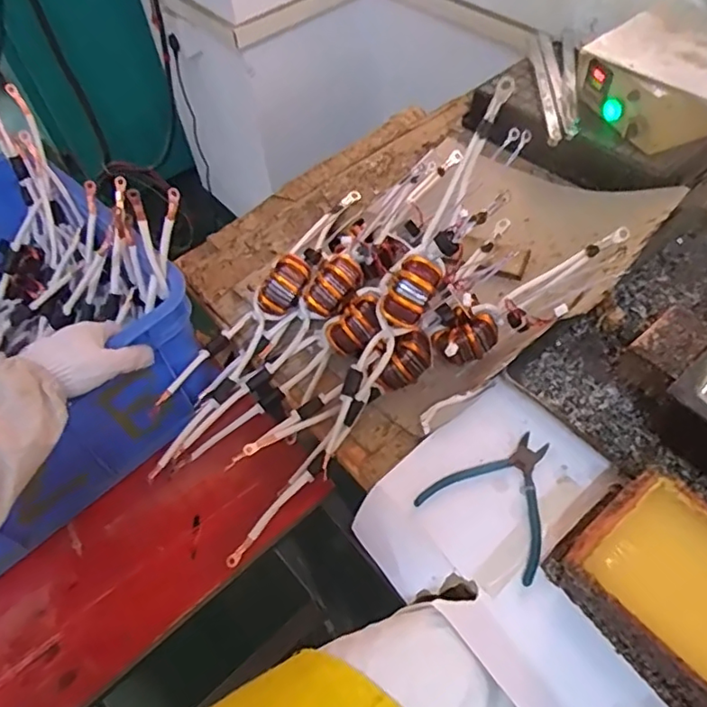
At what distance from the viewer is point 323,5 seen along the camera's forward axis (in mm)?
1247

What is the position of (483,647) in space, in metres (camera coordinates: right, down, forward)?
(0.111, 0.250, 0.488)

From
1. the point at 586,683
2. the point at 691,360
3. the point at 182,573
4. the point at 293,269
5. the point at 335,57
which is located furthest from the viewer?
the point at 335,57

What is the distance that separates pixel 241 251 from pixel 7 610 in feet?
1.73

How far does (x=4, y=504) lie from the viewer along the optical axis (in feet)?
1.49

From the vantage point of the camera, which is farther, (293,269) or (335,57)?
(335,57)

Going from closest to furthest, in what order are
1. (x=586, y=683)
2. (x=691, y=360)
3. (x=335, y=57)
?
(x=586, y=683) → (x=691, y=360) → (x=335, y=57)

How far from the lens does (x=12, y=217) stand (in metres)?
0.78

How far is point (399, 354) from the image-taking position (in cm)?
63.3

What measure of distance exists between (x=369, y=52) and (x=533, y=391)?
1053 mm

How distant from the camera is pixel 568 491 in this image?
0.57 meters

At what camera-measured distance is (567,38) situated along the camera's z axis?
0.99 m

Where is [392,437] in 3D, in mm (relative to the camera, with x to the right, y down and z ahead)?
(45, 96, 650)

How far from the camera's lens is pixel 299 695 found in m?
0.45

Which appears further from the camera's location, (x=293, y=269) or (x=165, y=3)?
(x=165, y=3)

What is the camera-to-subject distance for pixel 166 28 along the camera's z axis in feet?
4.61

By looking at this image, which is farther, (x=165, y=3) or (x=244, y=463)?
(x=165, y=3)

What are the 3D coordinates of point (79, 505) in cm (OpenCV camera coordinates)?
(-31.5, 17.5, 65.9)

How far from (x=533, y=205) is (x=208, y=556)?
2.180 ft

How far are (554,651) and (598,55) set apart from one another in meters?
0.76

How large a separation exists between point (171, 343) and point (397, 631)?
38.5 centimetres

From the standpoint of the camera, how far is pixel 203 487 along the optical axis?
67.6cm

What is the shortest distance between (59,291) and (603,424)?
63.4 centimetres
